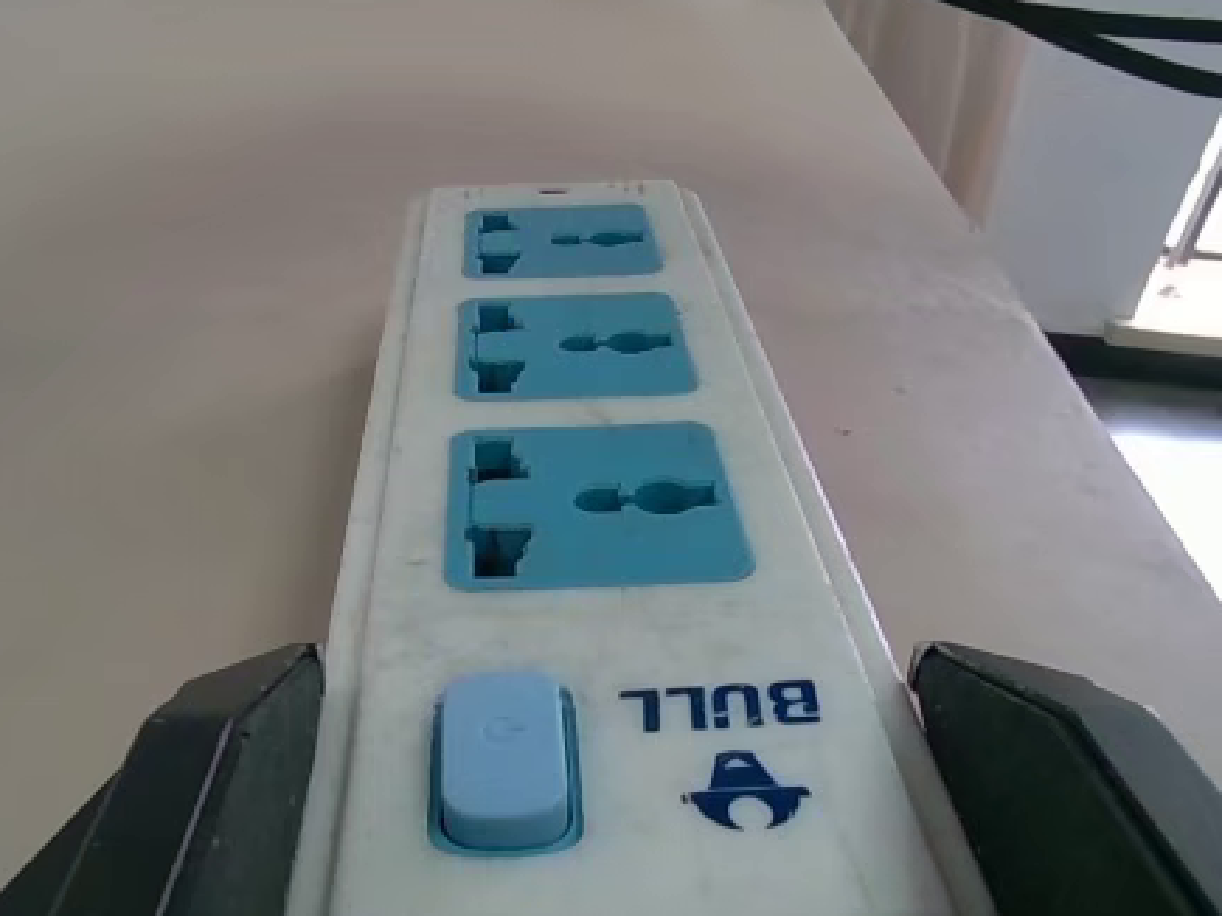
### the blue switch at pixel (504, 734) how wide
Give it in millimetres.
The estimated width of the blue switch at pixel (504, 734) is 12 mm.

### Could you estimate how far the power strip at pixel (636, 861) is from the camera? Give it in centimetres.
The power strip at pixel (636, 861) appears at a camera distance of 9 cm.

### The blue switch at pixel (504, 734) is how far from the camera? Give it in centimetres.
The blue switch at pixel (504, 734) appears at a camera distance of 10 cm.

